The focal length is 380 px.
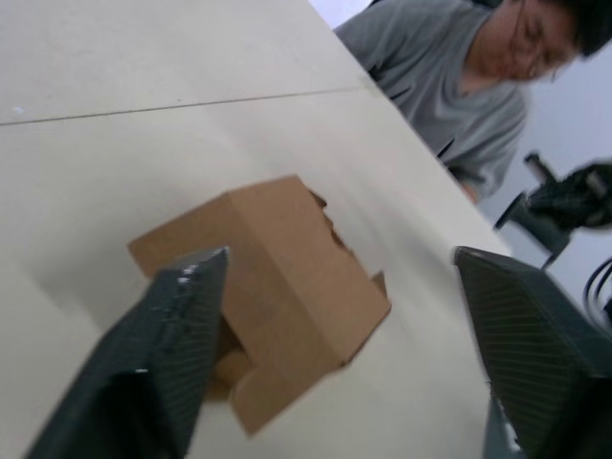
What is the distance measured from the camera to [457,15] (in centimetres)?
84.6

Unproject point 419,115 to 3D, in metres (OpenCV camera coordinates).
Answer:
(0.279, -0.281, 0.925)

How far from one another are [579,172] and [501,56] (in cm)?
59.9

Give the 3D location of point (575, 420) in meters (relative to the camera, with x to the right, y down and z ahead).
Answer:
(0.044, 0.031, 0.061)

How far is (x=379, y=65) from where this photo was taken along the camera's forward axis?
91.6 centimetres

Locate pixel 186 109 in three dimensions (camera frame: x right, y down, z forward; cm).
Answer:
(-10.4, -10.4, 32.7)

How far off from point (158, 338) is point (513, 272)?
0.228ft

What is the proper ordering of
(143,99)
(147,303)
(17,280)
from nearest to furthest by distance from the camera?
(147,303) → (17,280) → (143,99)

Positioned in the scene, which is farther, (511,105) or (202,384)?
(511,105)

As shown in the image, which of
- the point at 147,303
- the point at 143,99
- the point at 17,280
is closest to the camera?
the point at 147,303

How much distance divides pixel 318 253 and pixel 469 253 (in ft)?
0.37

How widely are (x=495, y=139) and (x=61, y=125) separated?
93.2cm

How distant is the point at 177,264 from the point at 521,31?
0.91 metres

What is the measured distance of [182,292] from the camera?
2.80 inches

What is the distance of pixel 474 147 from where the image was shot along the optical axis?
93.0 cm

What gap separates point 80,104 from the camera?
0.26m

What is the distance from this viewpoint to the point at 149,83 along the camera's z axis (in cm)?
31.7

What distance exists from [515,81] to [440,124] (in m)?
0.18

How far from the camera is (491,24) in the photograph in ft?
2.62

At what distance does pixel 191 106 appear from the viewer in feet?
1.09

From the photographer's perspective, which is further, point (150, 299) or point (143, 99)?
point (143, 99)

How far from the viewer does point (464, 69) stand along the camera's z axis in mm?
865
